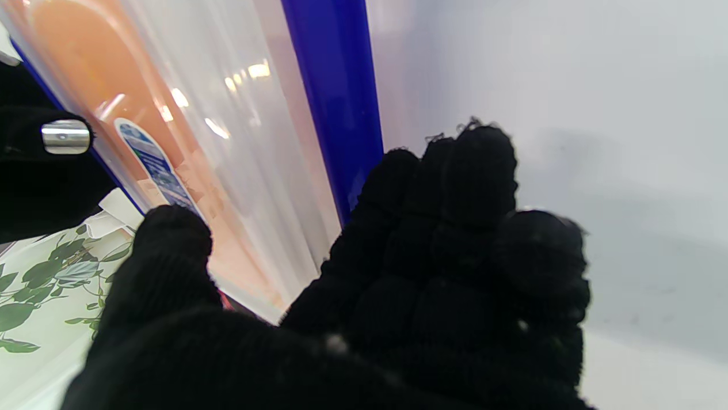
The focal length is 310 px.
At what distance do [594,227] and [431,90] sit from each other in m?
0.086

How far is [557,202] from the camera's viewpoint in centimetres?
12.9

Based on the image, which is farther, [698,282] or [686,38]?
[698,282]

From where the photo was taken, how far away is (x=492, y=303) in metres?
0.067

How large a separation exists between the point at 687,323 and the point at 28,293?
1.125m

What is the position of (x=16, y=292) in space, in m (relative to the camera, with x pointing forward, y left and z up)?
(0.734, 0.826, -0.209)

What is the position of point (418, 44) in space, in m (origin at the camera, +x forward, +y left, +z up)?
(0.119, -0.021, 0.061)

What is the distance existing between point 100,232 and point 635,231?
111.0 centimetres

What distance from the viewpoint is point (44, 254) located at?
812 millimetres

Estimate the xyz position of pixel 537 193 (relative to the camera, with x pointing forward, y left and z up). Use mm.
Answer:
(131, -73, 5)

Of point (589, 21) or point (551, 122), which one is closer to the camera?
point (589, 21)

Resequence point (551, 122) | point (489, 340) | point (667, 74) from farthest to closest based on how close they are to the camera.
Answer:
1. point (551, 122)
2. point (667, 74)
3. point (489, 340)

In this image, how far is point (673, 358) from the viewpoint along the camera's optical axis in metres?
0.145

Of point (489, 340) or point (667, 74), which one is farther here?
point (667, 74)

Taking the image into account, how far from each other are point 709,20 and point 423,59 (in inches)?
3.13

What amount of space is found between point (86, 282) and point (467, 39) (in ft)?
3.283

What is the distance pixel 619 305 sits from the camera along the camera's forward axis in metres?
0.143

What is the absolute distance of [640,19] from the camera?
8.4cm

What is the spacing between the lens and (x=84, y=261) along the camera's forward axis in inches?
31.60

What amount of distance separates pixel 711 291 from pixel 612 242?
38 mm

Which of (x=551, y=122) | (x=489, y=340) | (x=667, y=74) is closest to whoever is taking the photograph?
(x=489, y=340)

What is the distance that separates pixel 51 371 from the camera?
0.620 metres

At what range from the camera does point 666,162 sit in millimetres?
101
